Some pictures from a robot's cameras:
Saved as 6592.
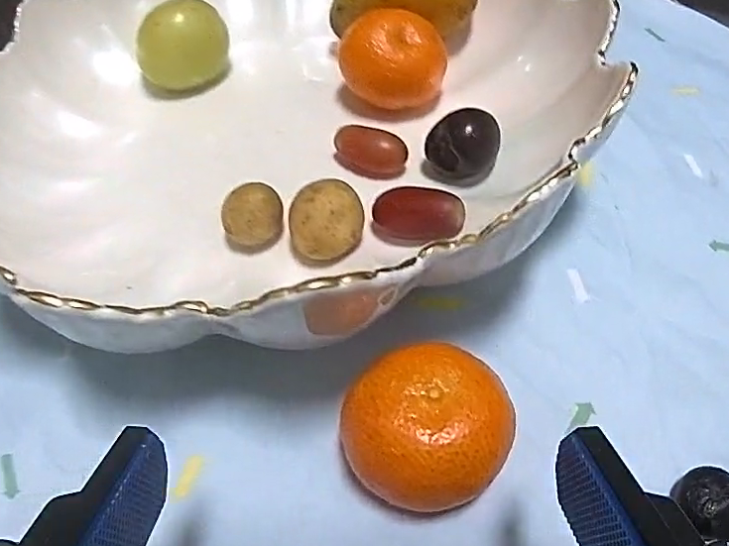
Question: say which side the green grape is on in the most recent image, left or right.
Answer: Left.

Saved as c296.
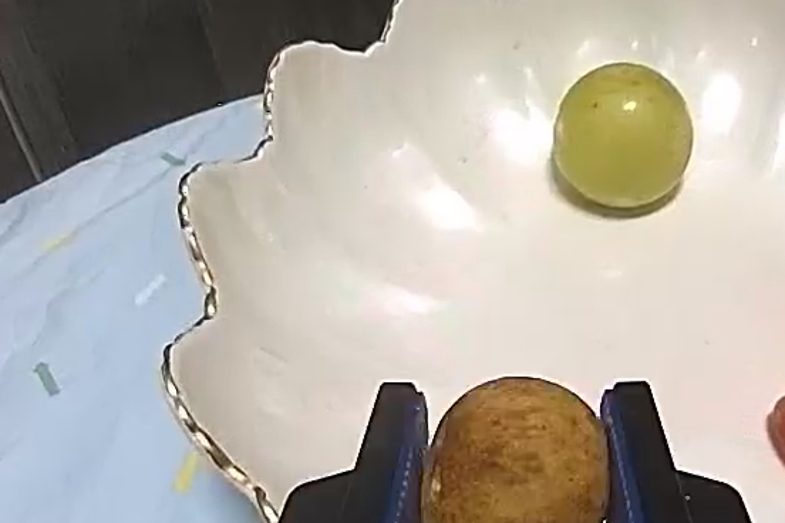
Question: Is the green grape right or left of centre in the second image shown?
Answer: Right.

